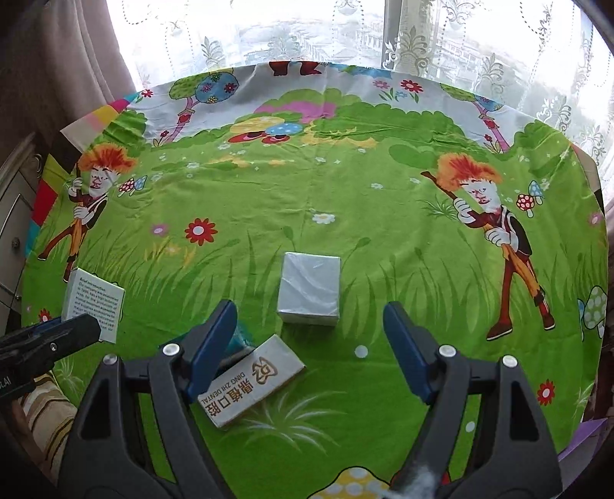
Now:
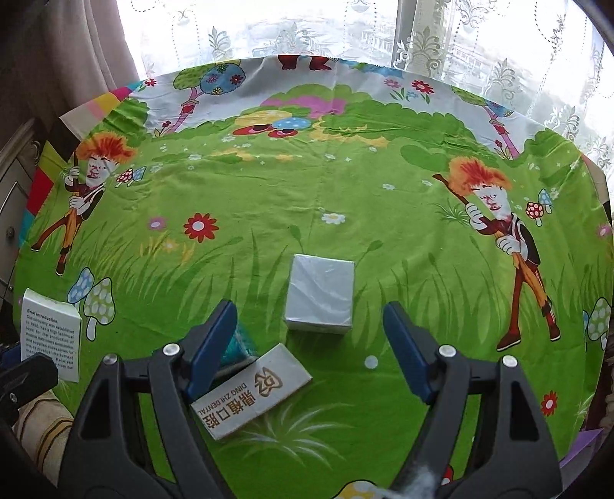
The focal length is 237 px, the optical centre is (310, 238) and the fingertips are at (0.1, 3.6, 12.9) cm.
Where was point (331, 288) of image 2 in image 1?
[320, 282]
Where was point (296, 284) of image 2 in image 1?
[287, 279]
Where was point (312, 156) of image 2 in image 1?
[303, 159]
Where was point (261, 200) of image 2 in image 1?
[255, 204]
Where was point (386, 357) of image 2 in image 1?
[376, 347]
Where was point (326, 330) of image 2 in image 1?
[316, 321]
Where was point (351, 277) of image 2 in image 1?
[337, 271]
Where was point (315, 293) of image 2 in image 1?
[305, 287]
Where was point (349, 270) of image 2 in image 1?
[336, 265]
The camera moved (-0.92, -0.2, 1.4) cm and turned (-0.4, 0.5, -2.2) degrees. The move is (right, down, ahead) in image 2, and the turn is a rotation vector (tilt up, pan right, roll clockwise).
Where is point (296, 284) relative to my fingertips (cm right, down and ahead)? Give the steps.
Same point in image 1: (287, 279)
Lens distortion: too large to triangulate
Depth by eye ~ 14.0 cm
Right of the camera = (x - centre x) * depth / focal length = (296 - 310) * 14.0 / 237 = -0.8 cm
Down from the camera = (y - centre y) * depth / focal length = (284 - 238) * 14.0 / 237 = 2.7 cm
Offset = (right, down, depth) - fingertips = (-0.8, 2.7, 14.0) - (0.1, 3.6, 12.9) = (-0.9, -0.9, 1.1) cm
Would closing now pinch that exact spot? maybe
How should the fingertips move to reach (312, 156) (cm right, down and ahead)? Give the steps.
Same point in image 1: (303, 159)
Lens distortion: small
With the camera's turn undone = (303, 159) rotated by (0.4, -0.5, 2.2) degrees = (304, 157)
Disparity in x = 304 - 312 = -8 px, too small to triangulate
Depth by eye ~ 26.6 cm
Right of the camera ~ 0.2 cm
Down from the camera ~ -9.7 cm
Offset = (right, down, depth) - fingertips = (0.2, -9.7, 26.6) - (0.1, 3.6, 12.9) = (0.1, -13.3, 13.7) cm
Would closing now pinch that exact spot? no
